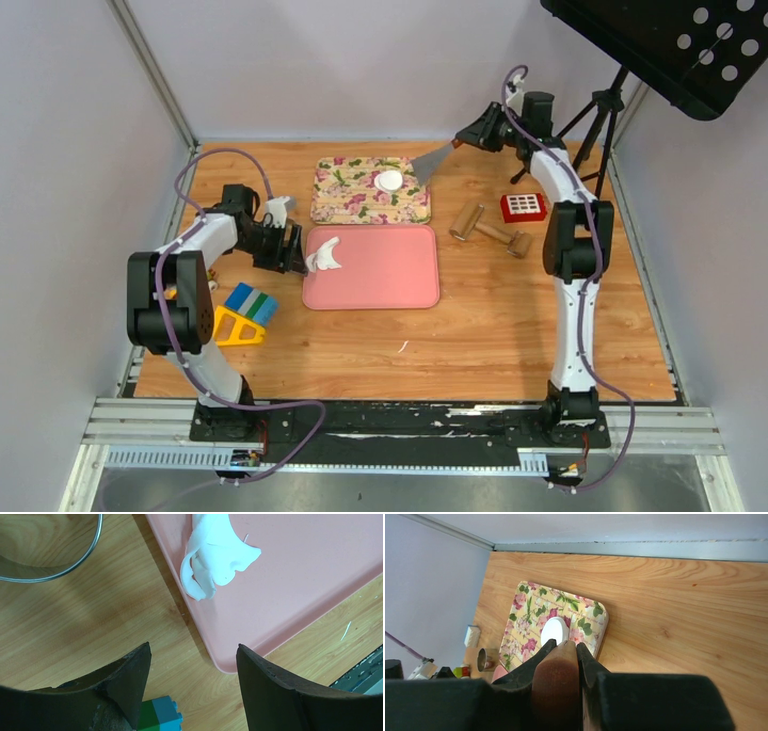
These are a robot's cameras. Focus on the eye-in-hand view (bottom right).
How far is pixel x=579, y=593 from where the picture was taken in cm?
about 34.6 cm
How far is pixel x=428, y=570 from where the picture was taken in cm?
about 67.1 cm
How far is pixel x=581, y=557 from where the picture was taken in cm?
about 35.5 cm
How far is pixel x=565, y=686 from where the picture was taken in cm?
about 7.8 cm
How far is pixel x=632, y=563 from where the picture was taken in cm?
about 27.6 cm
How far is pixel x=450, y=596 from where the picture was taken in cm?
about 73.3 cm
